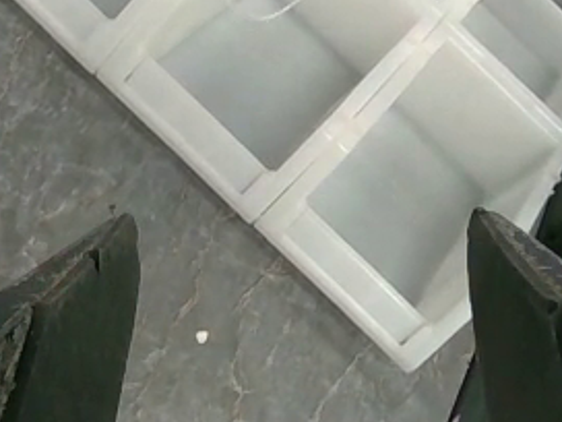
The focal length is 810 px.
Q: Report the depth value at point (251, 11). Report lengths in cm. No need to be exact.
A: 55 cm, roughly.
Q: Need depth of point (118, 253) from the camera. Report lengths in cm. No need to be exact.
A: Around 14 cm.
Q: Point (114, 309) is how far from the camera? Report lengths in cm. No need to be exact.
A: Close to 13 cm.
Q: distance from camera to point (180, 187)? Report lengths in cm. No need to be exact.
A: Around 47 cm.
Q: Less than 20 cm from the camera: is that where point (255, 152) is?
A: No.
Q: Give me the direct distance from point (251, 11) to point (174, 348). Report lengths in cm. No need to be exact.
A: Looks like 24 cm.
